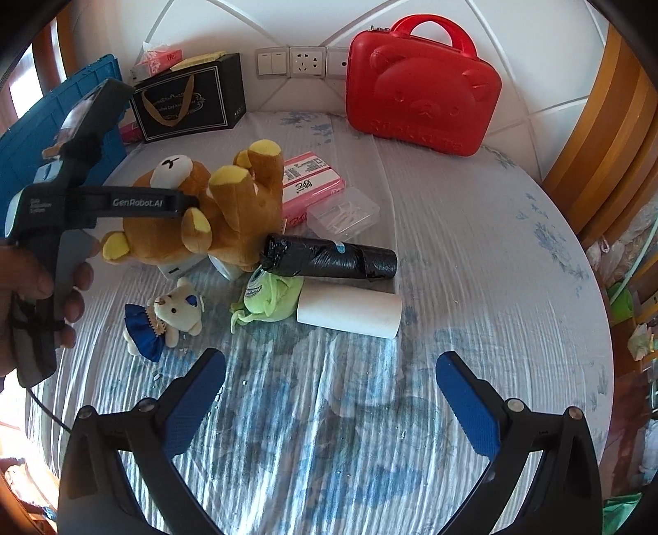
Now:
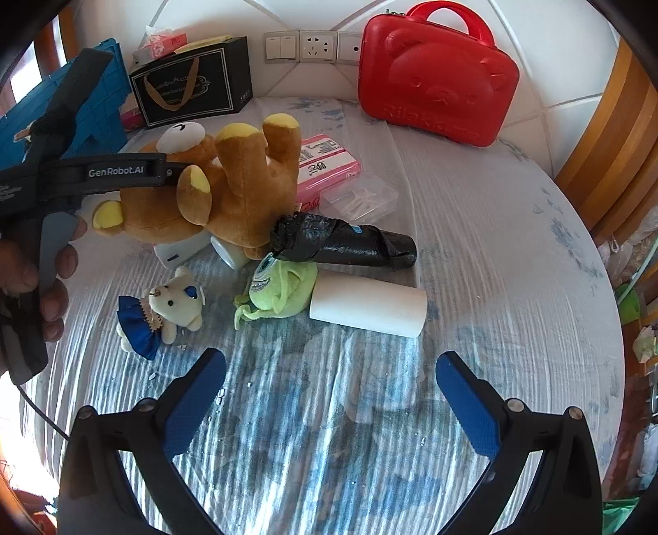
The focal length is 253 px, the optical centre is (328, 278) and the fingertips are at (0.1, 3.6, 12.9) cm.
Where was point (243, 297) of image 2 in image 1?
[238, 304]
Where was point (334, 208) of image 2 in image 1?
[320, 223]
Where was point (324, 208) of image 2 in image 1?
[310, 222]
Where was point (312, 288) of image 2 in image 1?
[299, 295]
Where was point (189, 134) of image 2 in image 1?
[181, 170]
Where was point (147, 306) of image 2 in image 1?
[152, 313]
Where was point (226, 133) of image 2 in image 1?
[220, 179]
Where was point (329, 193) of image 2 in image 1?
[315, 209]
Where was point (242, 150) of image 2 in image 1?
[236, 195]
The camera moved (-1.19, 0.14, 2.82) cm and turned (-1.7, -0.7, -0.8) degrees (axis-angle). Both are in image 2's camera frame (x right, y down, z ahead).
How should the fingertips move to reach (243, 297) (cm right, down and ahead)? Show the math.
In image 1: (238, 304)
Lens distortion: small
Corrected for the turn = (238, 304) rotated by (1.7, 0.7, 0.8) degrees = (241, 295)
Parallax in x = 241 − 243 = -2 px, too small to triangulate
Estimated depth ≈ 23.2 cm
Right of the camera ≈ -8.1 cm
Down from the camera ≈ 1.8 cm
Offset = (right, down, depth) − fingertips = (-8.1, 1.8, 23.2) − (0.1, 3.6, 12.9) = (-8.2, -1.8, 10.3) cm
Between the fingers? no
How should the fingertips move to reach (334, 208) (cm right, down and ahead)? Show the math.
In image 1: (320, 223)
Lens distortion: small
Corrected for the turn = (320, 223) rotated by (1.7, 0.7, 0.8) degrees = (324, 215)
Parallax in x = 324 − 334 = -10 px
Pixels from centre = 324 − 328 = -4 px
Depth = (focal length × move right − pixels from centre × move ahead) ÷ parallax = (253 × (-1.19) − (-4) × 2.82) ÷ (-10) = (-301.07 − (-11.28)) ÷ (-10) = -289.79 ÷ (-10) = 29.0 cm
Right of the camera = (x − centre x) × depth ÷ focal length = (334 − 328) × 29.0 ÷ 253 = 0.7 cm
Down from the camera = (y − centre y) × depth ÷ focal length = (208 − 278) × 29.0 ÷ 253 = -8.0 cm
Offset = (right, down, depth) − fingertips = (0.7, -8.0, 29.0) − (0.1, 3.6, 12.9) = (0.6, -11.6, 16.1) cm
Between the fingers? no
